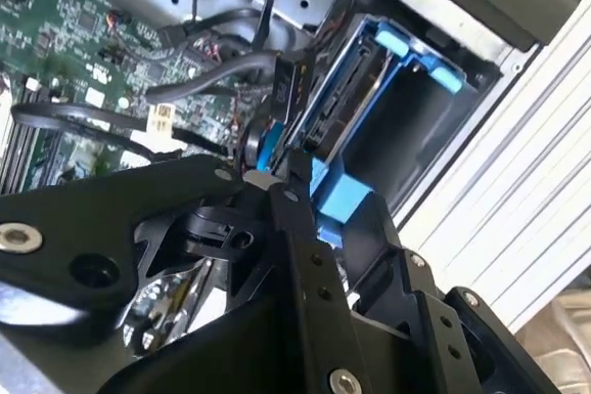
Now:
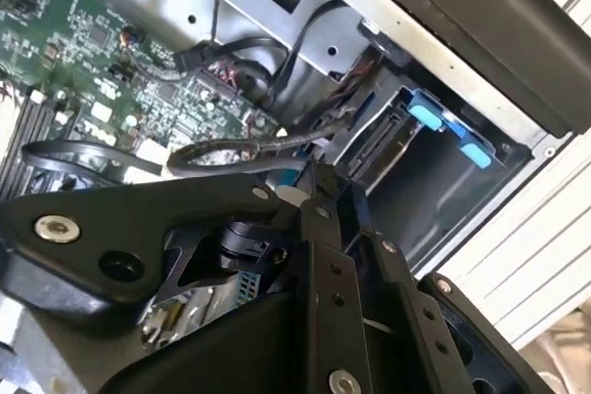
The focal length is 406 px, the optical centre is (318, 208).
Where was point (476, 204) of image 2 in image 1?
[454, 133]
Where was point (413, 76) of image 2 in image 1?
[379, 8]
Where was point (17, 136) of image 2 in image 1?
[17, 127]
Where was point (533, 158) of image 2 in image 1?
[502, 75]
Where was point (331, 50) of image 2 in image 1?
[304, 3]
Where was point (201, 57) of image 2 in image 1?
[185, 32]
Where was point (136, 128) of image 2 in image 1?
[129, 110]
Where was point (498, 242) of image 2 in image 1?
[496, 205]
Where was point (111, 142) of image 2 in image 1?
[106, 127]
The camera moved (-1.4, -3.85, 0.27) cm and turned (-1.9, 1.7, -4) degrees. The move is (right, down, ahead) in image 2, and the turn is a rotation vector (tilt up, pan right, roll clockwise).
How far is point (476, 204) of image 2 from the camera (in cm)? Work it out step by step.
In image 1: (454, 133)
Lens distortion: small
With the camera's turn undone = (454, 133) rotated by (1.9, -1.7, 4) degrees = (447, 129)
Disparity in y = 129 - 204 = -75 px
Pixels from centre = 129 - 208 = -79 px
Depth = (focal length * move down - pixels from centre * move ahead) / disparity = (406 * (-3.85) - (-79) * 0.27) / (-75) = (-1563.1 - (-21.33)) / (-75) = -1541.77 / (-75) = 20.6 cm
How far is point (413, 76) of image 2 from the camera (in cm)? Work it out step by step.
In image 1: (379, 8)
Lens distortion: small
With the camera's turn undone = (379, 8) rotated by (1.9, -1.7, 4) degrees = (382, -4)
Disparity in y = -4 - 76 = -80 px
Pixels from centre = -4 - 208 = -212 px
Depth = (focal length * move down - pixels from centre * move ahead) / disparity = (406 * (-3.85) - (-212) * 0.27) / (-80) = (-1563.1 - (-57.24)) / (-80) = -1505.86 / (-80) = 18.8 cm
